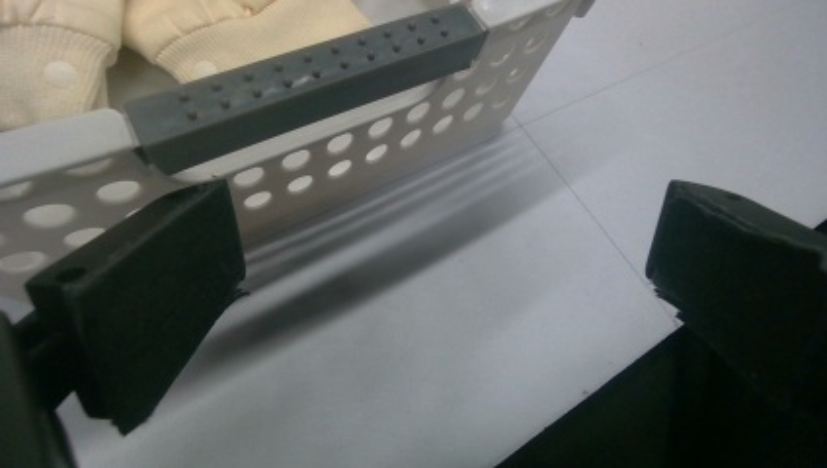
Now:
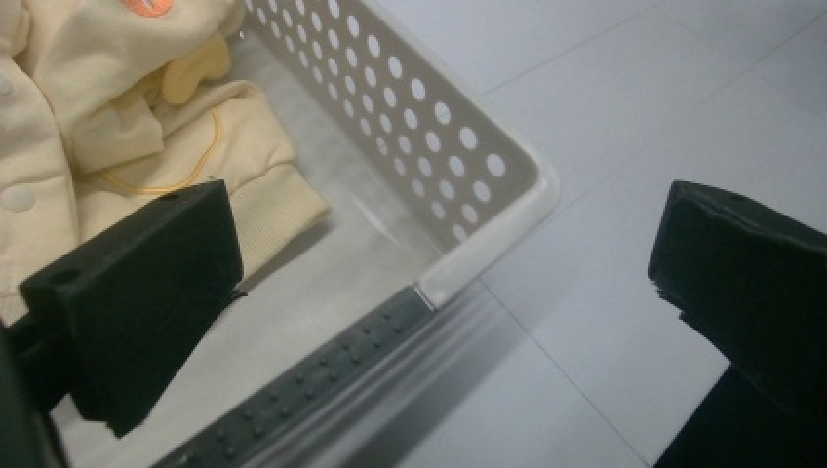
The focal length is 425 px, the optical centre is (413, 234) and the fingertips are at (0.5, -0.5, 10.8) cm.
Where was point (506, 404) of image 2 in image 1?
[534, 241]
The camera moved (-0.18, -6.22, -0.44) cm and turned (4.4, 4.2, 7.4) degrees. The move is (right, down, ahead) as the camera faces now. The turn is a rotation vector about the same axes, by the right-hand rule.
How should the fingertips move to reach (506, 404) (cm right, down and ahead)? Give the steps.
In image 1: (534, 241)
Lens distortion: small
Without the rotation = (534, 241) rotated by (-4.4, -4.2, -7.4) degrees = (503, 260)
Disparity in y = 260 − 404 = -144 px
Pixels from centre = 260 − 234 = 26 px
Depth = (focal length × move down − pixels from centre × move ahead) ÷ disparity = (425 × (-6.22) − 26 × (-0.44)) ÷ (-144) = (-2643.5 − (-11.44)) ÷ (-144) = -2632.06 ÷ (-144) = 18.3 cm
Right of the camera = (x − centre x) × depth ÷ focal length = (506 − 413) × 18.3 ÷ 425 = 4.0 cm
Down from the camera = (y − centre y) × depth ÷ focal length = (404 − 234) × 18.3 ÷ 425 = 7.3 cm
From the fingertips = (right, down, depth) − fingertips = (4.0, 7.3, 18.3) − (0.5, -0.5, 10.8) = (3.5, 7.8, 7.5) cm
If I closed now, would that point be between the fingertips? no
